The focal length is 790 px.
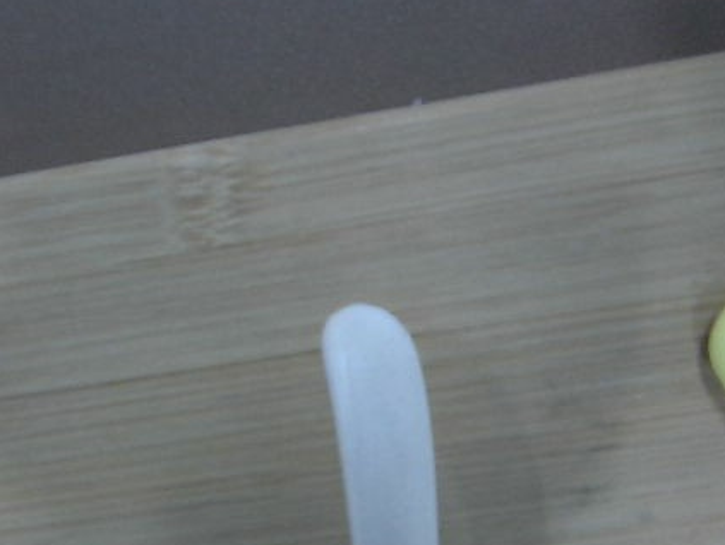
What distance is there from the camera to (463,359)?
0.493 feet

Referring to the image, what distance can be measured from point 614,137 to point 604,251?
0.81 inches

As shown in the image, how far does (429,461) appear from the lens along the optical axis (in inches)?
6.05

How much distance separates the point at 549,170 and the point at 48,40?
3.96 inches

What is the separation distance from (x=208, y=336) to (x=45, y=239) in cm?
3.6

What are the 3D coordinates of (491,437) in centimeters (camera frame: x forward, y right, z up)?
(15.3, 2.4, -3.1)

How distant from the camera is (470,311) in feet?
0.49

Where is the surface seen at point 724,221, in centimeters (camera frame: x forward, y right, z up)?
(14.6, 6.5, 0.9)

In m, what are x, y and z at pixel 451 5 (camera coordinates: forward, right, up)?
(0.153, 0.017, 0.052)

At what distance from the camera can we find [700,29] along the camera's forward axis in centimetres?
15.4

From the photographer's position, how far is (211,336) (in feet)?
0.49

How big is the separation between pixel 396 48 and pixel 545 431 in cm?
7.9

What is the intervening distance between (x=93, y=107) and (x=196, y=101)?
0.02 metres

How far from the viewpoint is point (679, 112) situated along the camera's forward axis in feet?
0.47

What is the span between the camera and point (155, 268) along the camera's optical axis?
0.482 feet

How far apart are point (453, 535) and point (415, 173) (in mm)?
71

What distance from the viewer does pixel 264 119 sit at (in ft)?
0.51

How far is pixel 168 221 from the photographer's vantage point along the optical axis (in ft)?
0.48
